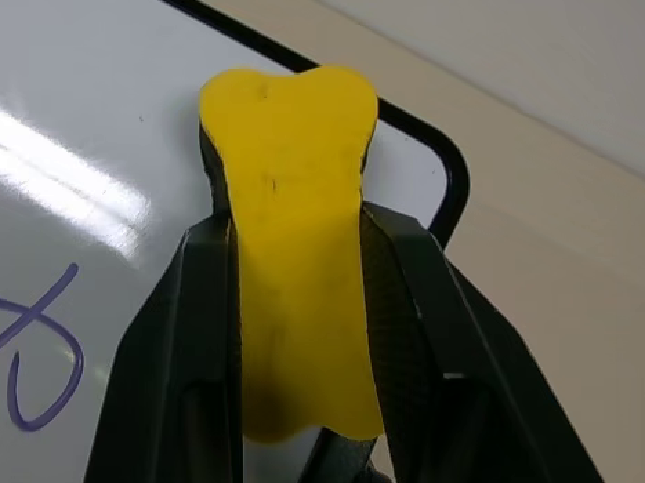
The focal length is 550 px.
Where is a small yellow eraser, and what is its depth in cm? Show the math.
Position in the image: (292, 137)
Edges: (287, 76), (298, 430)
Span in pixels = √((298 − 287)² + (430 − 76)²) = 354 px
Physical span ≈ 6.7 cm
Depth = focal length × physical span / span in pixels = 550 × 6.7 / 354 = 10.4 cm
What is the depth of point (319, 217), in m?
0.101
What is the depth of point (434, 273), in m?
0.074
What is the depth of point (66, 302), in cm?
12.2
